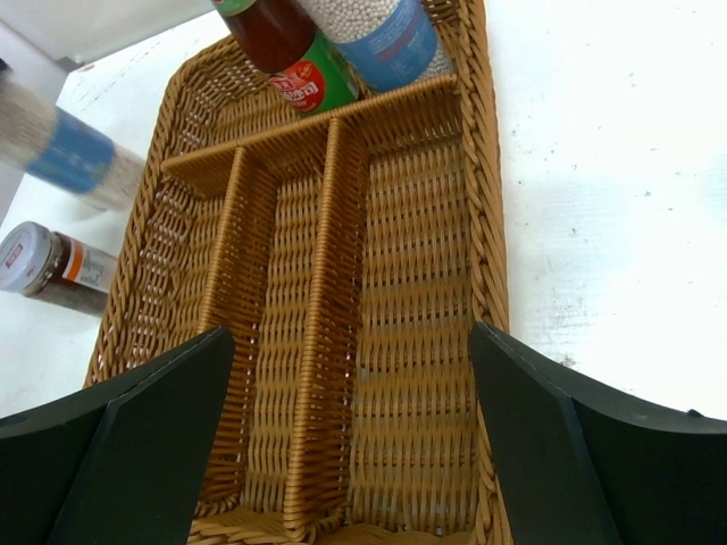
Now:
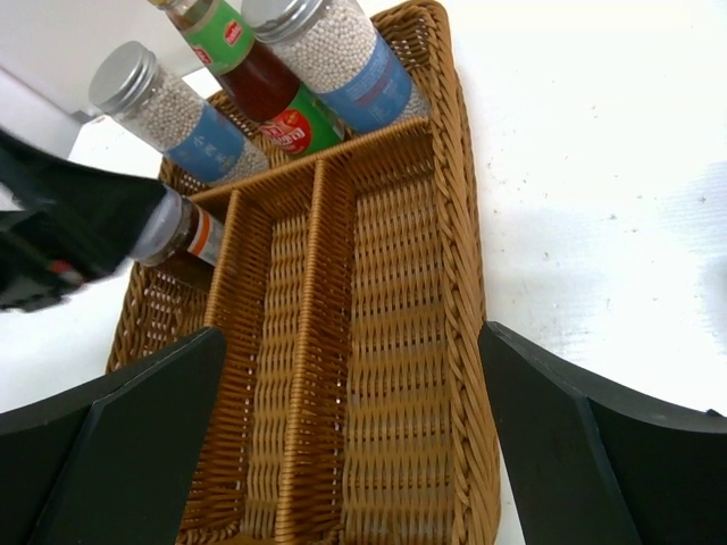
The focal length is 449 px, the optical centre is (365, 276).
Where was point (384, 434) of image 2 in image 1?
[395, 410]
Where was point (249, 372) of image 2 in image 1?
[251, 342]
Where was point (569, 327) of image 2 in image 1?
[595, 308]
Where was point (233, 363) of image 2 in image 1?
[234, 332]
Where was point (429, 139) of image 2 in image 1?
[456, 100]
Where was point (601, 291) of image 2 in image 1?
[631, 271]
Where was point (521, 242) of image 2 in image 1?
[547, 216]
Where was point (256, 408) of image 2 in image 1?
[258, 378]
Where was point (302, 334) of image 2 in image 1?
[314, 304]
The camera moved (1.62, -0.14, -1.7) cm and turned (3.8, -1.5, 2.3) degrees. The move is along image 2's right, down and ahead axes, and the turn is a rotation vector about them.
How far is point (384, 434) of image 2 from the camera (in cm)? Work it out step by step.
Match in image 1: (395, 410)
Lens distortion: small
Without the rotation = (395, 410) rotated by (-3.8, 1.5, -2.3) degrees = (414, 442)
Parallax in x = 414 - 384 = 30 px
Pixels from centre = 414 - 365 = 49 px
Depth = (focal length * move right - pixels from centre * move ahead) / parallax = (449 * 1.62 - 49 * (-1.7)) / 30 = (727.38 - (-83.3)) / 30 = 810.68 / 30 = 27.0 cm
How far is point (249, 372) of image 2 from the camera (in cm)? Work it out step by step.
Match in image 1: (251, 342)
Lens distortion: small
Without the rotation = (251, 342) rotated by (-3.8, 1.5, -2.3) degrees = (265, 377)
Parallax in x = 265 - 249 = 16 px
Pixels from centre = 265 - 365 = -100 px
Depth = (focal length * move right - pixels from centre * move ahead) / parallax = (449 * 1.62 - (-100) * (-1.7)) / 16 = (727.38 - 170) / 16 = 557.38 / 16 = 34.8 cm
